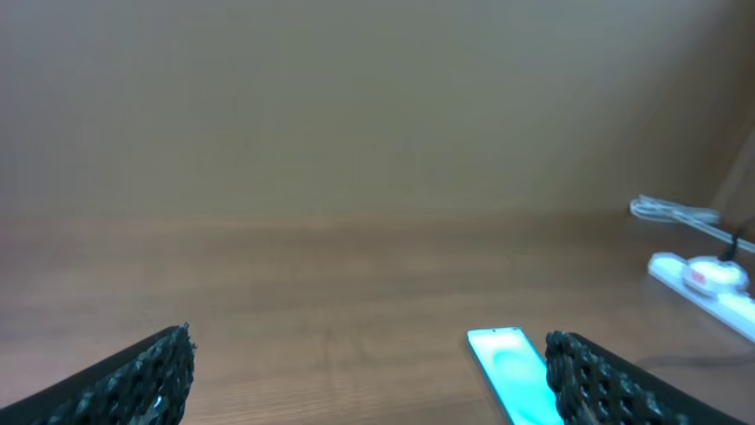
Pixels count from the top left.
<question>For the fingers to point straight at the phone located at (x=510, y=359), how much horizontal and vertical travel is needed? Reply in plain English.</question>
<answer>To aim the arm at the phone located at (x=510, y=359), jog it 0.137m to the right and 0.237m down.</answer>
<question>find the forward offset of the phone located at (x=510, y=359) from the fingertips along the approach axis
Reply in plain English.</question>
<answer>The gripper's remaining advance to be level with the phone located at (x=510, y=359) is 0.218m.</answer>
